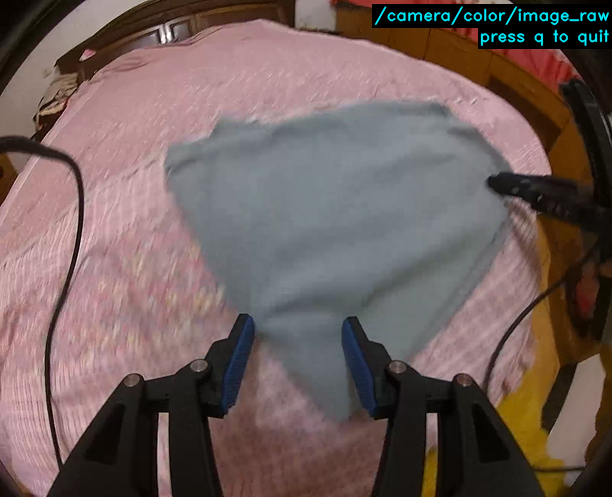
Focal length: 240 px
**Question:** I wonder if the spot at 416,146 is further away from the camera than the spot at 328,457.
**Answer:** yes

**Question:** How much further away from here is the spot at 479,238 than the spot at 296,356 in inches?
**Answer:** It's 1.2 inches farther away.

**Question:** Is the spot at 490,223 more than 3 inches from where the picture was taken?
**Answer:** yes

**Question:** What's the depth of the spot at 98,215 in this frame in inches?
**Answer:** The camera is 5.5 inches from the spot at 98,215.

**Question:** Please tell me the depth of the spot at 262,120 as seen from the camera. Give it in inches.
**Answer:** Close to 7.7 inches.

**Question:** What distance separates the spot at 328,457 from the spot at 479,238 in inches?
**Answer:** My estimate is 7.0 inches.

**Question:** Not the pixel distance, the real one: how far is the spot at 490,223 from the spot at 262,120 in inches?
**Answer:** That's roughly 8.9 inches.

